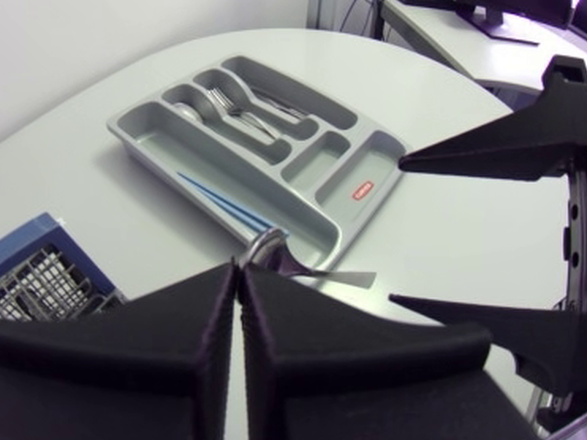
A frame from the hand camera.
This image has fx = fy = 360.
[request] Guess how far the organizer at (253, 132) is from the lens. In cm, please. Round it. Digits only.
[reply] 50
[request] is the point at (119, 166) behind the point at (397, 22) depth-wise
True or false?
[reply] false
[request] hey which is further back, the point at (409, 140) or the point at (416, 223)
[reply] point at (409, 140)
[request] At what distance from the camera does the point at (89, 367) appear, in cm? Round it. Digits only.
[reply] 4
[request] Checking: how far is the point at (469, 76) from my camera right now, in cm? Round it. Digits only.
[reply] 78
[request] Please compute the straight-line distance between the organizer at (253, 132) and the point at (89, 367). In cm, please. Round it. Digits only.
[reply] 49
